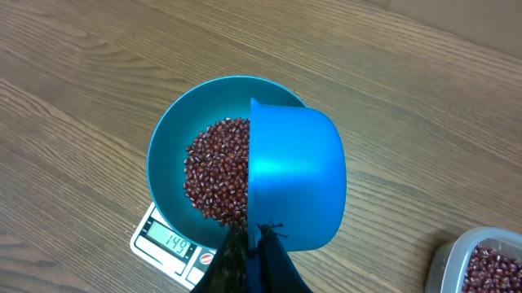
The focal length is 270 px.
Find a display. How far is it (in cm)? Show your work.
Location: (174, 243)
Edge pixels: (149, 227), (186, 250)
Span in pixels = sqrt((186 - 149)^2 + (250 - 227)^2) = 44 px
Actual span: about 5.1 cm
Distance from the camera = focal length * actual span / span in pixels = 270 * 5.1 / 44 = 31.3 cm
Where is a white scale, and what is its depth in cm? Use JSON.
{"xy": [182, 259], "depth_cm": 29.8}
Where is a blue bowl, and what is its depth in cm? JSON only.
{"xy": [216, 100], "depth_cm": 28.9}
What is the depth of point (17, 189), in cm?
34.0
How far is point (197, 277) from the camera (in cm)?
29.3
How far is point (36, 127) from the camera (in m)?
0.36
